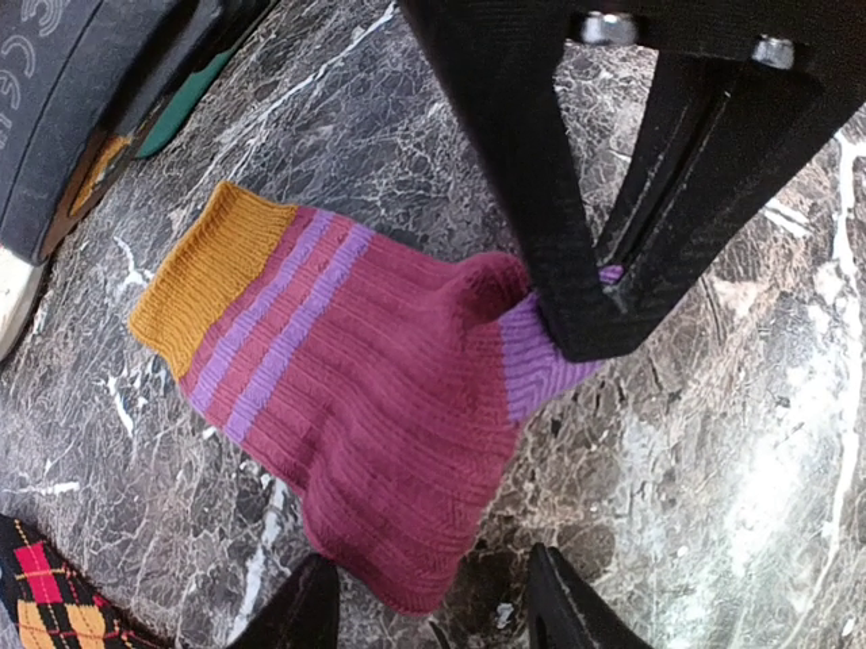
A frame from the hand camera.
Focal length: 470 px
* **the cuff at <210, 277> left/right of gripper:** left
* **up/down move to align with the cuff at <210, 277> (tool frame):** 32 mm up
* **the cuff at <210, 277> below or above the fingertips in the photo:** above
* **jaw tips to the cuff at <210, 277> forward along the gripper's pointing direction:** 104 mm
